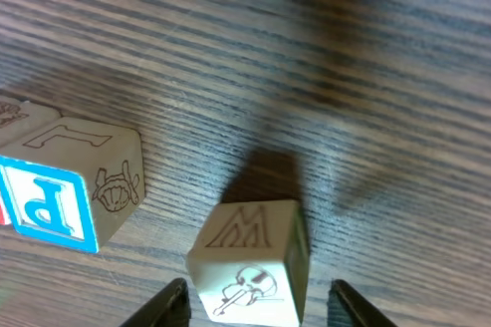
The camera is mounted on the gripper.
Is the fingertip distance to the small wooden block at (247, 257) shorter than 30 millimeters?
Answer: yep
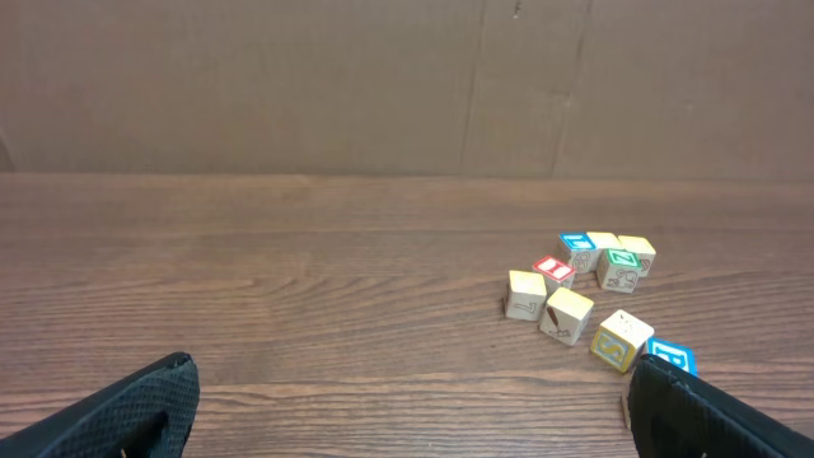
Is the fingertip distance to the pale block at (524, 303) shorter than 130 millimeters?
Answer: nope
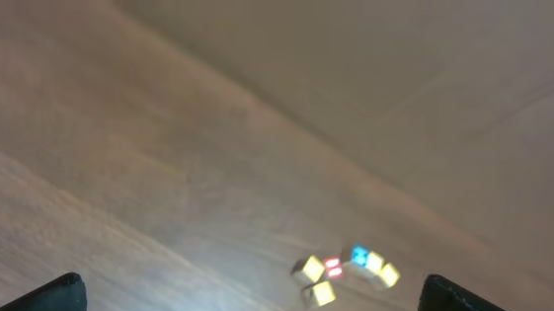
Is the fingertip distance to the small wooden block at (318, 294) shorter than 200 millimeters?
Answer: nope
